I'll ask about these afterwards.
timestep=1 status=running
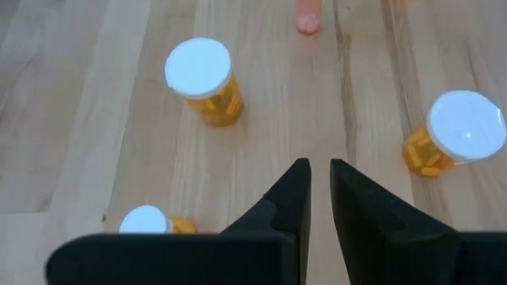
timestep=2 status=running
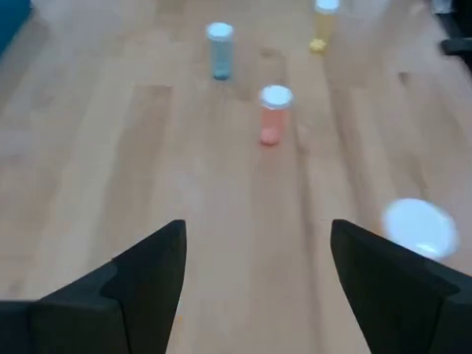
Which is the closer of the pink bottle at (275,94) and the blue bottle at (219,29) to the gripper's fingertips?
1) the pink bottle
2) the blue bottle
1
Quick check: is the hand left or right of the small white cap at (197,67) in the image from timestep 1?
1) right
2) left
1
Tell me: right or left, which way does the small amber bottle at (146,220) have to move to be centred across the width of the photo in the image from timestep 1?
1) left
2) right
2
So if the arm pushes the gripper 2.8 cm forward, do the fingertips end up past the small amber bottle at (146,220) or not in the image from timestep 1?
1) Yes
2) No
2
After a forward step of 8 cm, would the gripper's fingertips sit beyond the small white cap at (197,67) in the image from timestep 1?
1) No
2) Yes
1
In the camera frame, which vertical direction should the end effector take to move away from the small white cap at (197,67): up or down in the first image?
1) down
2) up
1
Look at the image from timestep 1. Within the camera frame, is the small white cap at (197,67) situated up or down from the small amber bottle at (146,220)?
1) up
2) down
1
